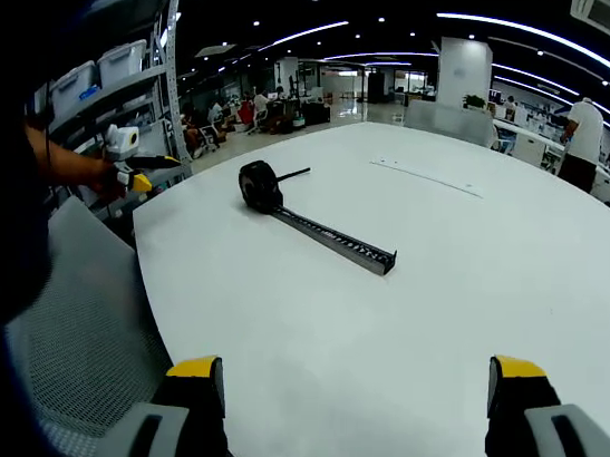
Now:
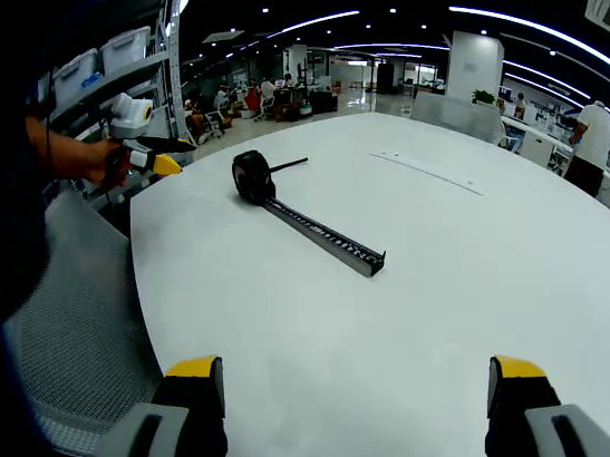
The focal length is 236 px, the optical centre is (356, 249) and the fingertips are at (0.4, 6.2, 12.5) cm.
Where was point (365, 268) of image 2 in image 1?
[378, 267]
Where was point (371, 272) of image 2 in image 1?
[384, 271]
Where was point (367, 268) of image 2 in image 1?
[380, 267]
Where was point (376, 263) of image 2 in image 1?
[388, 262]
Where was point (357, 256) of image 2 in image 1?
[369, 257]
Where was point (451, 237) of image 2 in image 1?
[455, 237]
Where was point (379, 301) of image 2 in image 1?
[389, 301]
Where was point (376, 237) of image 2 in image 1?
[383, 237]
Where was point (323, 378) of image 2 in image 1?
[328, 380]
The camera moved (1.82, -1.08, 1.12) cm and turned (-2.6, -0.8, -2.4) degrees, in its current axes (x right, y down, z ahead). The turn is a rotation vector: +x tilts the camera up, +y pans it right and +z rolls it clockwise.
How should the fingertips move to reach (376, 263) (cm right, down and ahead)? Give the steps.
Match in image 1: (388, 262)
Lens distortion: small
Without the rotation = (388, 262) rotated by (2.6, 0.8, 2.4) degrees = (391, 253)
Parallax in x = 391 − 376 = 15 px
Pixels from centre = 391 − 356 = 35 px
Depth = (focal length × move right − pixels from centre × move ahead) ÷ parallax = (236 × 1.82 − 35 × 1.12) ÷ 15 = (429.52 − 39.2) ÷ 15 = 390.32 ÷ 15 = 26.0 cm
Right of the camera = (x − centre x) × depth ÷ focal length = (376 − 356) × 26.0 ÷ 236 = 2.2 cm
Down from the camera = (y − centre y) × depth ÷ focal length = (263 − 249) × 26.0 ÷ 236 = 1.5 cm
From the fingertips = (right, down, depth) − fingertips = (2.2, 1.5, 26.0) − (0.4, 6.2, 12.5) = (1.8, -4.7, 13.5) cm
Between the fingers? no
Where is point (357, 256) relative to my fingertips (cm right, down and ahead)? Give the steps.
Match in image 1: (369, 257)
Lens distortion: small
Without the rotation = (369, 257) rotated by (2.6, 0.8, 2.4) degrees = (372, 247)
Parallax in x = 372 − 357 = 15 px
Pixels from centre = 372 − 356 = 16 px
Depth = (focal length × move right − pixels from centre × move ahead) ÷ parallax = (236 × 1.82 − 16 × 1.12) ÷ 15 = (429.52 − 17.92) ÷ 15 = 411.6 ÷ 15 = 27.4 cm
Right of the camera = (x − centre x) × depth ÷ focal length = (357 − 356) × 27.4 ÷ 236 = 0.1 cm
Down from the camera = (y − centre y) × depth ÷ focal length = (256 − 249) × 27.4 ÷ 236 = 0.8 cm
From the fingertips = (right, down, depth) − fingertips = (0.1, 0.8, 27.4) − (0.4, 6.2, 12.5) = (-0.3, -5.4, 14.9) cm
Between the fingers? no
